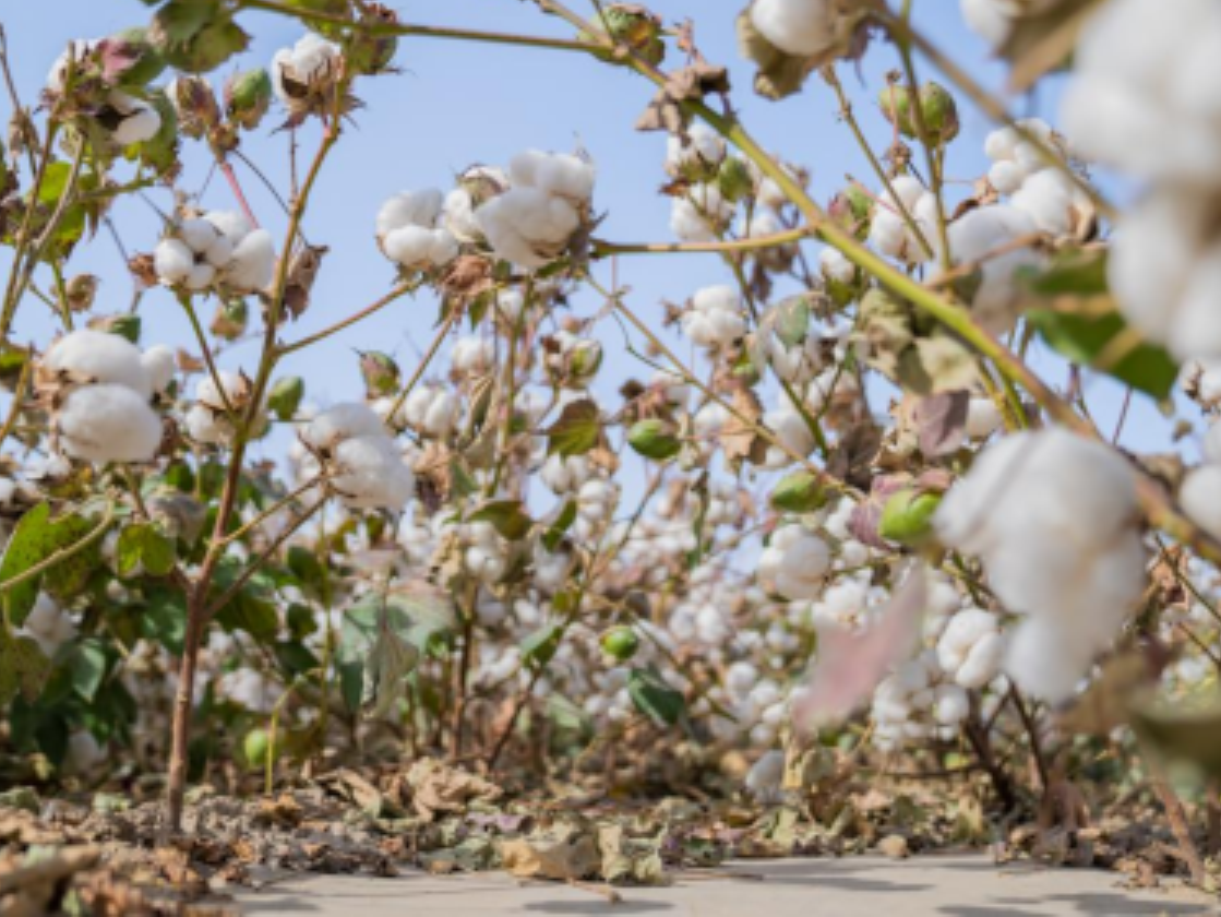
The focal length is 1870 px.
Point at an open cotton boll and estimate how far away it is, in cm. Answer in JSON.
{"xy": [1052, 548], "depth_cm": 54.8}
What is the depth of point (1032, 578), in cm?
54.9
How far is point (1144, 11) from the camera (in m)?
0.457
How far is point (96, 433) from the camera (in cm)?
75.8
